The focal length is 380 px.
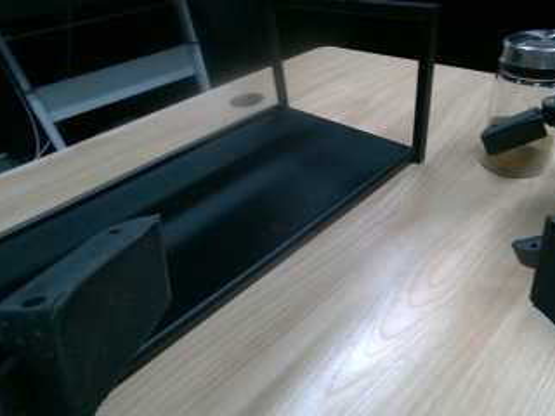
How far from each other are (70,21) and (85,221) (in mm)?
1329

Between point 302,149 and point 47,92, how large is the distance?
1326 millimetres

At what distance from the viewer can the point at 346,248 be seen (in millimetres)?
246

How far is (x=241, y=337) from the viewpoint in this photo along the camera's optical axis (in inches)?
8.15

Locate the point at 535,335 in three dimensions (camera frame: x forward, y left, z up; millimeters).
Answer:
(177, -129, -64)

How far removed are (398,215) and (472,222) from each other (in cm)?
5.0

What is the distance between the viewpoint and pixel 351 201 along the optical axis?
0.903 ft

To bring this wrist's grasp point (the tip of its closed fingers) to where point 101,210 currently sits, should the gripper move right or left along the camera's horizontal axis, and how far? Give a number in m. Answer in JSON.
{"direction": "left", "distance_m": 0.160}

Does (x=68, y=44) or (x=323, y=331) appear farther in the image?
(x=68, y=44)

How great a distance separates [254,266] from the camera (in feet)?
0.78

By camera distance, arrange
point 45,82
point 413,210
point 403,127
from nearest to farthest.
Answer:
point 413,210, point 403,127, point 45,82

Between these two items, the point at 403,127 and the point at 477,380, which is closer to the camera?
the point at 477,380

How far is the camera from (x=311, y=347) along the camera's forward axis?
0.19 meters

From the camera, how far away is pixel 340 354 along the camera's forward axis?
0.616 ft

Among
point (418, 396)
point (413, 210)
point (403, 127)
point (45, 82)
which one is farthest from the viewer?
point (45, 82)

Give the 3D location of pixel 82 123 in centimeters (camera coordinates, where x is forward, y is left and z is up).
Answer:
(149.3, 73.5, 31.9)

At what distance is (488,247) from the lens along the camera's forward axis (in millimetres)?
228

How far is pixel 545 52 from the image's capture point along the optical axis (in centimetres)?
22.1

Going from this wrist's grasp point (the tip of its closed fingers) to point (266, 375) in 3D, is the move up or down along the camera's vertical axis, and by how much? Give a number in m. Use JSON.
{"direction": "down", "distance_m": 0.075}

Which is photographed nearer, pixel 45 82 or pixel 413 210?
pixel 413 210

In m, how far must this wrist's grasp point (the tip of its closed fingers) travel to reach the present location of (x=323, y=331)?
0.11

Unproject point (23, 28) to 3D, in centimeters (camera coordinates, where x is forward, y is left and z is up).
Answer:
(127.3, 80.6, 57.4)

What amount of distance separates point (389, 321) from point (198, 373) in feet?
0.34

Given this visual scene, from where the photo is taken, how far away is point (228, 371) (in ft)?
0.63

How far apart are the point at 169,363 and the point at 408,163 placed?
235mm

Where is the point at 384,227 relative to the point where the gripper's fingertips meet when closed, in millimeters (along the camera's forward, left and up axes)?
(144, -55, -6)

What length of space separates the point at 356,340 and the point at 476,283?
7.9 centimetres
